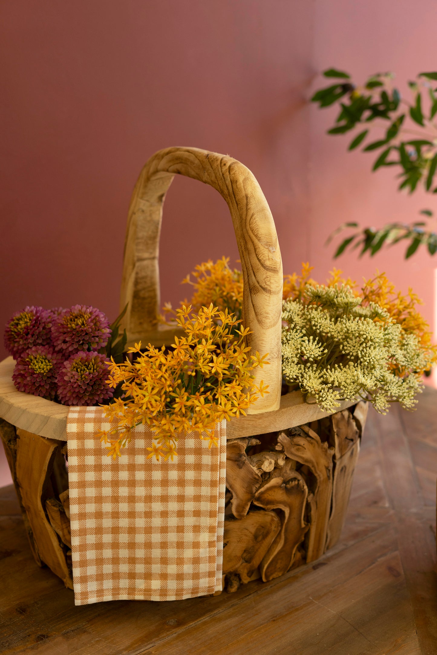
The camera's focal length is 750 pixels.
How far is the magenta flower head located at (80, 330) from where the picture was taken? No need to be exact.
Close to 79 cm.

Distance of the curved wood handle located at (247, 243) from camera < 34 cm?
no

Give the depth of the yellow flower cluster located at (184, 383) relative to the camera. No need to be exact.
Approximately 73 cm.

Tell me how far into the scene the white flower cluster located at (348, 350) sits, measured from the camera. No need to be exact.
Roughly 79 cm.

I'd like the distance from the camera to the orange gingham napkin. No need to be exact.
I'd estimate 74 cm.

